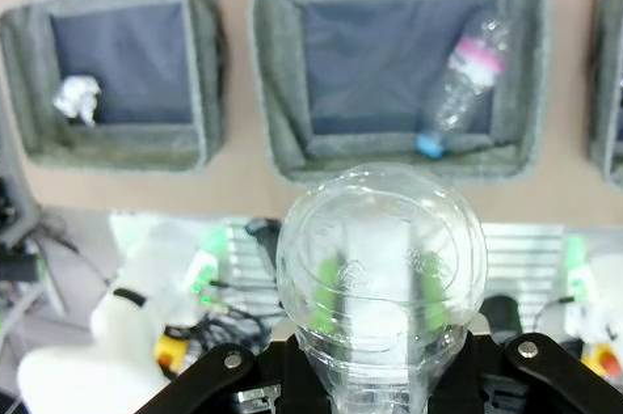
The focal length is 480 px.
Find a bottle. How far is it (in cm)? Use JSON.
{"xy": [479, 55], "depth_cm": 45.7}
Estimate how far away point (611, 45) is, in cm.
43.3
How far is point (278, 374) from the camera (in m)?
0.10
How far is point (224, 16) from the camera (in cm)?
52.2
